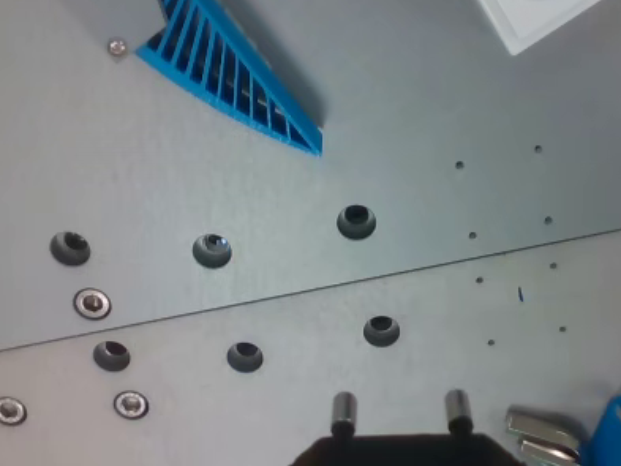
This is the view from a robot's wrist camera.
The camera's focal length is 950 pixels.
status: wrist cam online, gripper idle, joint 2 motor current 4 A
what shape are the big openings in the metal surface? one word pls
Round

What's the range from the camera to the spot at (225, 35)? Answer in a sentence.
That's 0.384 meters.

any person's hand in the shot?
No, no hand visible

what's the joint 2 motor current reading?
4 A

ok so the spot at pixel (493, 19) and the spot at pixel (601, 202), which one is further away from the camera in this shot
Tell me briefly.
Farther: the spot at pixel (601, 202)

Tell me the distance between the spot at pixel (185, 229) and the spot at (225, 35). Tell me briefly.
About 0.108 meters, straight-line.

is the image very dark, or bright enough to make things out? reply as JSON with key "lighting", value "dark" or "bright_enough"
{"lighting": "bright_enough"}

